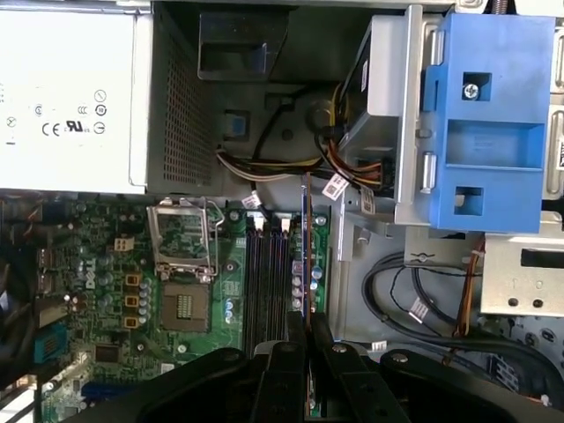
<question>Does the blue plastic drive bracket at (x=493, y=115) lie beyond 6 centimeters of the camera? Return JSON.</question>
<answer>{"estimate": true}</answer>
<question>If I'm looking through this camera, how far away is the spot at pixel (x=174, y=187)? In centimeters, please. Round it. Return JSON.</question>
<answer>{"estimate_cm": 18}</answer>
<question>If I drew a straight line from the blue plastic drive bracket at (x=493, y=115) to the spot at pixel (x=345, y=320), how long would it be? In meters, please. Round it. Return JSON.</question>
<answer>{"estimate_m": 0.22}</answer>
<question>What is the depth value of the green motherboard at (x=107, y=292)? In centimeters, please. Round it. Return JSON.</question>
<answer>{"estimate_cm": 30}</answer>
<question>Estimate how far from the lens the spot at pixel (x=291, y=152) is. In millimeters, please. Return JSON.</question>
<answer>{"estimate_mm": 293}</answer>
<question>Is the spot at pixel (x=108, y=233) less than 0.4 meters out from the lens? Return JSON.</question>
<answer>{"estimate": true}</answer>
